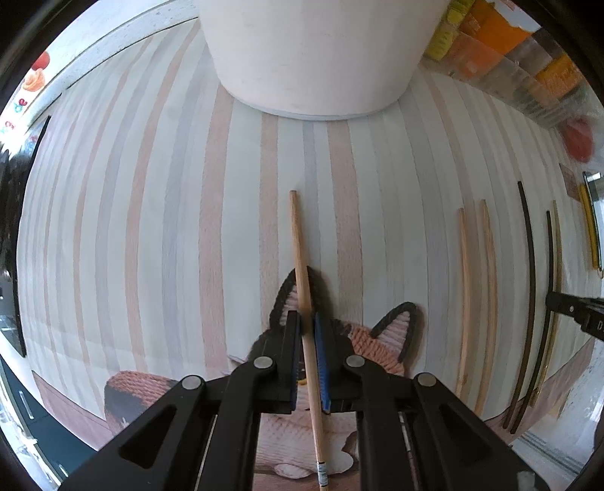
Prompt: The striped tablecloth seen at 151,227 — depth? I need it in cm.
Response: 13.0cm.

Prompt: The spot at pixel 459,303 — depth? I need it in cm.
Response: 13.0cm.

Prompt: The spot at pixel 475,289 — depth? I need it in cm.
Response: 13.1cm.

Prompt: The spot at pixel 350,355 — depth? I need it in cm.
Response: 8.2cm.

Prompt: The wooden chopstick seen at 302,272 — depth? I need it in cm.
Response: 12.5cm.

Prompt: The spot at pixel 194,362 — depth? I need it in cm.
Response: 12.4cm.

